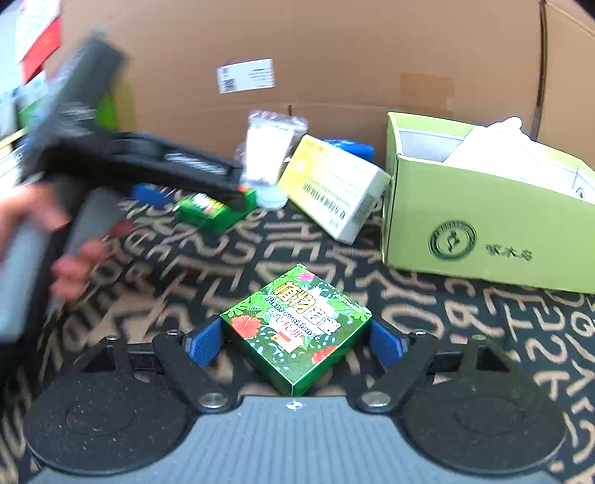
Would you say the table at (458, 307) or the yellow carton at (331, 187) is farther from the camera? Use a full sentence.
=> Of the table at (458, 307) and the yellow carton at (331, 187), the one with the larger depth is the yellow carton.
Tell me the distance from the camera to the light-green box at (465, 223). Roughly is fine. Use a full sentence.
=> The distance from the camera to the light-green box at (465, 223) is 6 inches.
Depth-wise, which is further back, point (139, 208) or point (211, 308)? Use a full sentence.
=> Looking at point (139, 208) and point (211, 308), the one further back is point (139, 208).
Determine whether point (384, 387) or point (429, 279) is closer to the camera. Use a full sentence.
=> Of point (384, 387) and point (429, 279), the one in front from the camera's view is point (384, 387).
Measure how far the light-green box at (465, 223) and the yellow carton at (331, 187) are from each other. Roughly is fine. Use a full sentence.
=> The real-world distance between the light-green box at (465, 223) and the yellow carton at (331, 187) is approximately 5 inches.
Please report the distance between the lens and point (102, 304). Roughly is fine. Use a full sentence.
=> The photo places point (102, 304) at a depth of 7 inches.
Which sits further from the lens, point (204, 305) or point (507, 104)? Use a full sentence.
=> Between point (507, 104) and point (204, 305), the object deeper in the scene is point (507, 104).
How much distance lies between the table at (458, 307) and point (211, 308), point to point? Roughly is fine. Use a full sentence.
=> From the table at (458, 307) to point (211, 308) it is 7 inches.
